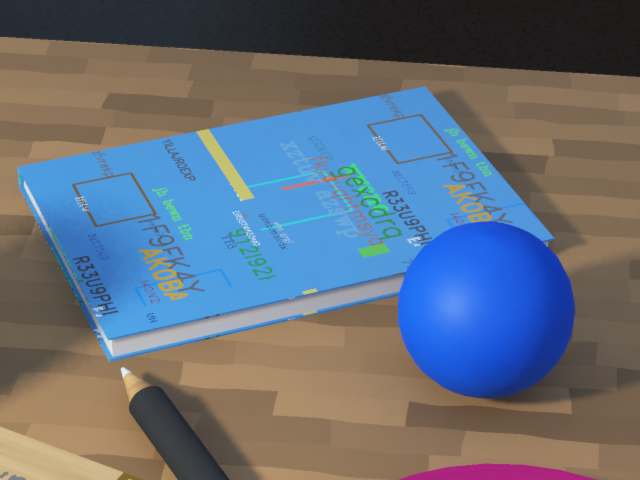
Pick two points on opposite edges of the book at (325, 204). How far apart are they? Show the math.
Real size ≈ 20.6 cm
Edge pixels: (59, 265), (492, 166)
Size in the image = √((492 − 59)² + (265 − 166)²) = 444 px
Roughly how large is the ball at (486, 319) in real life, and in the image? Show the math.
Real size ≈ 7.0 cm
Edge pixels: (486, 221), (486, 397)
Size in the image = 397 − 221 = 176 px
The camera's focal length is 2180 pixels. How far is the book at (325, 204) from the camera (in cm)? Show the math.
Depth = focal length × real size ÷ size in the image = 2180 × 20.6 ÷ 444 = 101.1 cm
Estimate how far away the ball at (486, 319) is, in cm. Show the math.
Depth = focal length × real size ÷ size in the image = 2180 × 7.0 ÷ 176 = 86.7 cm
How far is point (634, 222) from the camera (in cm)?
99.8
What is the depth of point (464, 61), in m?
2.963
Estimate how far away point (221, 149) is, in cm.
102.2
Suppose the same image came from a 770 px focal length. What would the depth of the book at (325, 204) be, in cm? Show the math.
Depth = focal length × real size ÷ size in the image = 770 × 20.6 ÷ 444 = 35.7 cm
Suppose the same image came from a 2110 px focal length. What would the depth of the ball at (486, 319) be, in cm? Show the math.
Depth = focal length × real size ÷ size in the image = 2110 × 7.0 ÷ 176 = 83.9 cm
